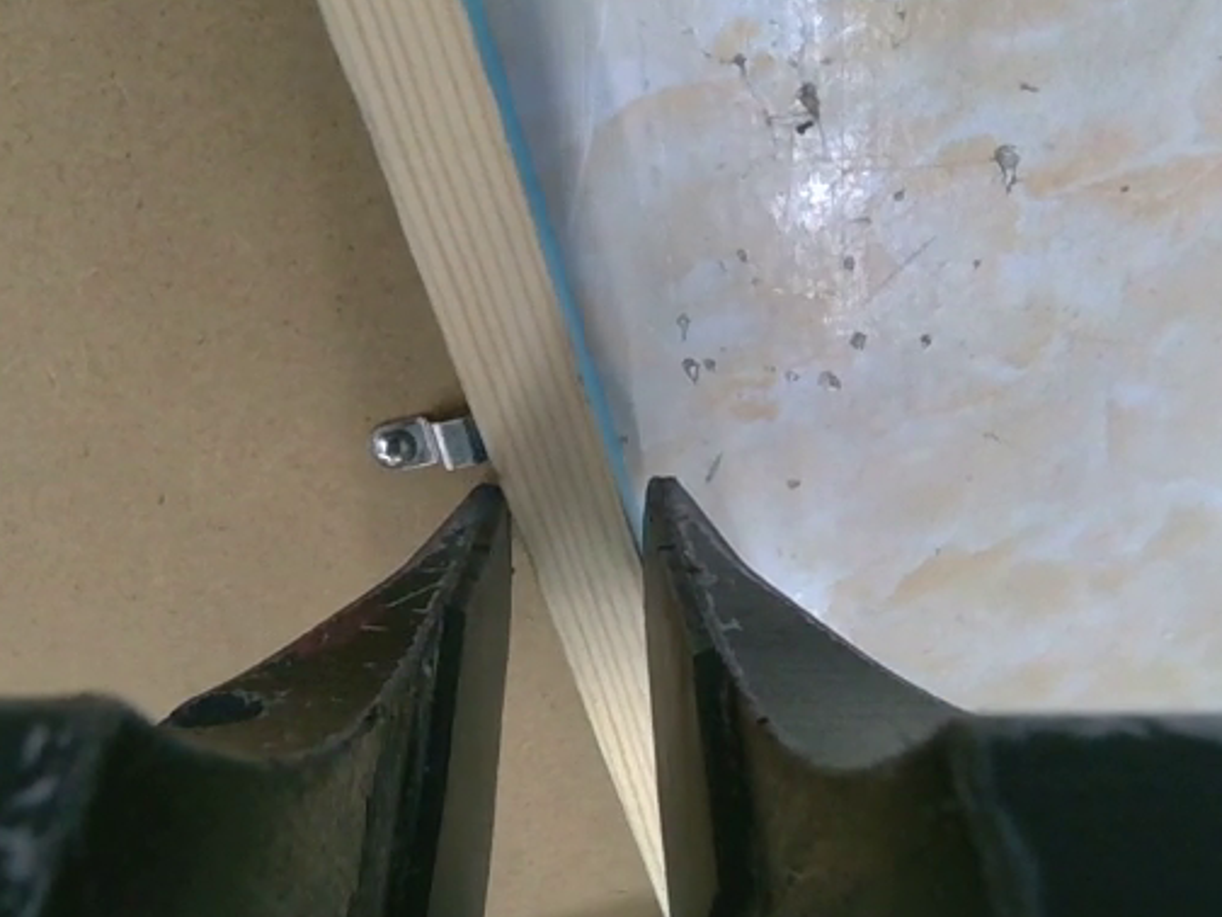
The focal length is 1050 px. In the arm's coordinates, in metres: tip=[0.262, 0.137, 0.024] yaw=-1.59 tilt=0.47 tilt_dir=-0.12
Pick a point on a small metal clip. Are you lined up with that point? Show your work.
Small metal clip: pixel (420, 442)
Where the gripper would land: (576, 498)
Offset right in the image ≈ -0.021 m
Offset up in the image ≈ 0.008 m
Image right, in the arm's axes = (cos(yaw), sin(yaw)) = (cos(-1.59), sin(-1.59)) = (-0.019, -1.000)
Image up, in the arm's axes = (-sin(yaw), cos(yaw)) = (1.000, -0.019)
Move = offset right * image right + offset up * image up = -0.021 * (-0.019, -1.000) + 0.008 * (1.000, -0.019) = (0.008, 0.021) m
New position = tip + move = (0.262, 0.137) + (0.008, 0.021) = (0.270, 0.158) m
Length of the move = sqrt(0.008^2 + 0.021^2) = 0.022 m
Lined up (within 0.02 m)? 0.022 >= 0.02, so no
